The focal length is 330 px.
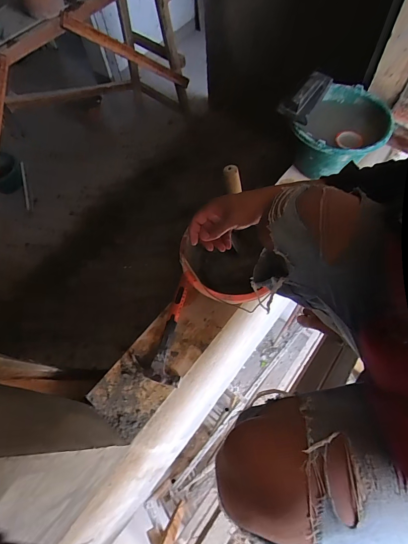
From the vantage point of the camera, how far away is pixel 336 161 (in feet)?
3.05

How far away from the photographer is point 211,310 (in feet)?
2.91

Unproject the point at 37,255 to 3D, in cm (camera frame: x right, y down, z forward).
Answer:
(-110.0, -11.1, 216.0)

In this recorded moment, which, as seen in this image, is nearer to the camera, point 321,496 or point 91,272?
point 321,496

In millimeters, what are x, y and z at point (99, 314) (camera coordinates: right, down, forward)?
(-644, 260, 2015)

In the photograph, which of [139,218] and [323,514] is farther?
[139,218]

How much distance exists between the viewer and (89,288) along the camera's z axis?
2.06 meters

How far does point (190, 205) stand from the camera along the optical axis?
7.148 ft

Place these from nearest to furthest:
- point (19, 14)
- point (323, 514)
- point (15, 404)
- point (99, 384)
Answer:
point (323, 514) → point (15, 404) → point (99, 384) → point (19, 14)

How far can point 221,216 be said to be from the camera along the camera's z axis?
1.730ft

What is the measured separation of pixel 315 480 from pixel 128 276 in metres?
1.85

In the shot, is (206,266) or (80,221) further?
(80,221)

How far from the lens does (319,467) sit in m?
0.30

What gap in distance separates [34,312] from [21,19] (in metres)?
1.56

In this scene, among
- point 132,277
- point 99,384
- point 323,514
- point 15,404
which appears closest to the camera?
point 323,514

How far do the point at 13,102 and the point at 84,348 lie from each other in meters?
1.50

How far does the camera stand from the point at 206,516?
183.7 centimetres

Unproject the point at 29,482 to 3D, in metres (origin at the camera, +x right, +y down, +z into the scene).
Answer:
(-0.210, 0.254, 0.394)

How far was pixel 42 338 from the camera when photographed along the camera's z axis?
6.654ft

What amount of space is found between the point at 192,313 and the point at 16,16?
5.470 ft

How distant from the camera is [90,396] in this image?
0.77 m

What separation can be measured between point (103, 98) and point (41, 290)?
4.707ft

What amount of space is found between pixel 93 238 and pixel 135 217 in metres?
0.31
